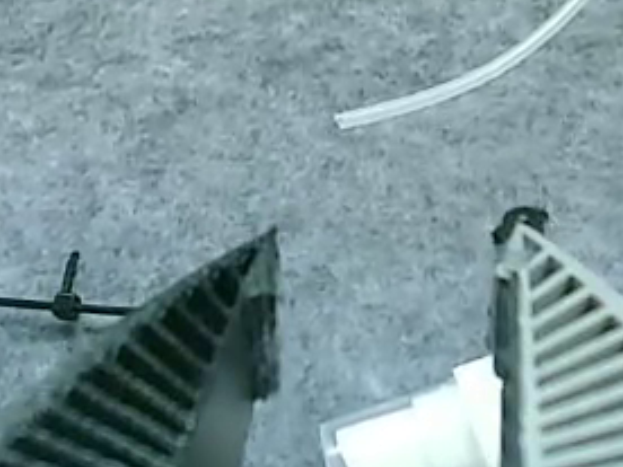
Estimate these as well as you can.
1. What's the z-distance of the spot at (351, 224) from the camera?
0.204 m
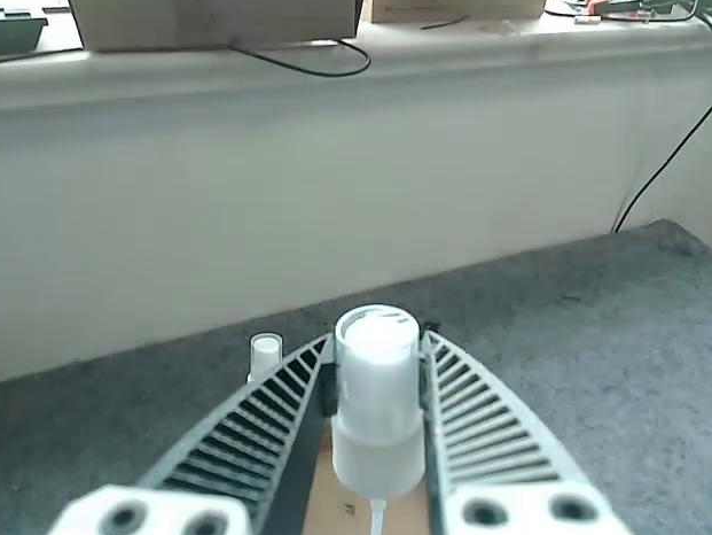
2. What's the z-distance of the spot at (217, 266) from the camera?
0.487 m
